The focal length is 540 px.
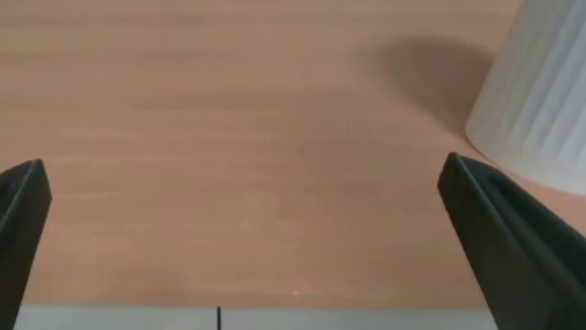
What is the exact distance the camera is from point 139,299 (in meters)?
0.366

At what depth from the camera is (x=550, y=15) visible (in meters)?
0.462

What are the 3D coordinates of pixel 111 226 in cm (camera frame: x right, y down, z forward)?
(-14.9, 5.0, 41.9)

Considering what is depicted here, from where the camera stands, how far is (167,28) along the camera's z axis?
0.721 meters

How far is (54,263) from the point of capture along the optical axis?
381mm

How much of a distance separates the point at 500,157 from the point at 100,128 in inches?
15.26

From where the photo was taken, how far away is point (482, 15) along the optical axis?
821 mm

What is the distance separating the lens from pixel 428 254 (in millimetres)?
433

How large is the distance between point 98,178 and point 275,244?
17.4cm

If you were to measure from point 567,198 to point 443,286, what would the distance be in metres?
0.171

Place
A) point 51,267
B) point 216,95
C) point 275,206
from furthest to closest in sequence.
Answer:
point 216,95, point 275,206, point 51,267

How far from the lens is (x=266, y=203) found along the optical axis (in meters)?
0.463

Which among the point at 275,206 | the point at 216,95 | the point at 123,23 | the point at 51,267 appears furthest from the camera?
the point at 123,23

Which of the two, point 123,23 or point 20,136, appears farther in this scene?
point 123,23

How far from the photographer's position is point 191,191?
1.522 ft

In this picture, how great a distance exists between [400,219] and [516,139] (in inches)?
5.39

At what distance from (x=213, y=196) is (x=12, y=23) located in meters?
0.461

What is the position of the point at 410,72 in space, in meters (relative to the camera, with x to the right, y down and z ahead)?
(0.135, -0.109, 0.671)

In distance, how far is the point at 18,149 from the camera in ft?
1.588

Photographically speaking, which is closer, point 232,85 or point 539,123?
point 539,123

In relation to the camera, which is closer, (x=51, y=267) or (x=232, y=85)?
(x=51, y=267)

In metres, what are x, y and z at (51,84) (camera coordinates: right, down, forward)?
(-0.279, -0.095, 0.585)

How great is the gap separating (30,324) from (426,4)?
0.710 metres
